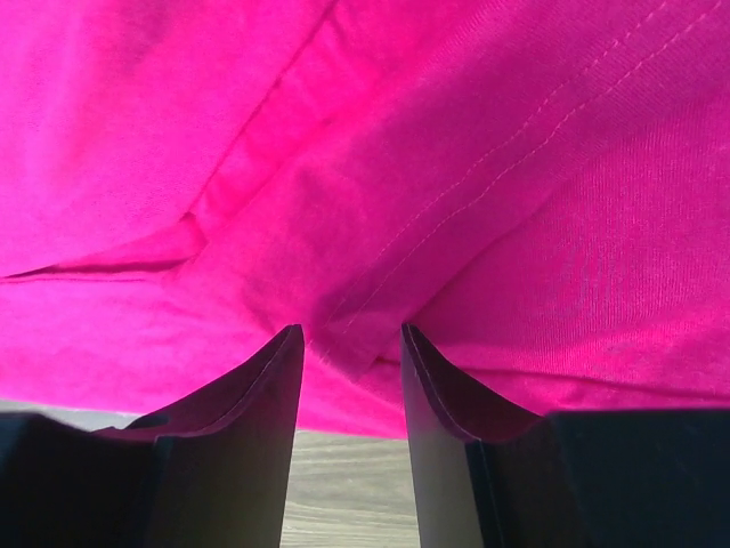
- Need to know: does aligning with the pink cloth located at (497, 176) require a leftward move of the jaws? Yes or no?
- no
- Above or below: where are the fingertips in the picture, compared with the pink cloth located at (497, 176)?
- below
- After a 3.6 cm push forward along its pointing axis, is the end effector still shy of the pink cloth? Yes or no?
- no
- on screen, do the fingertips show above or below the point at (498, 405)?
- above
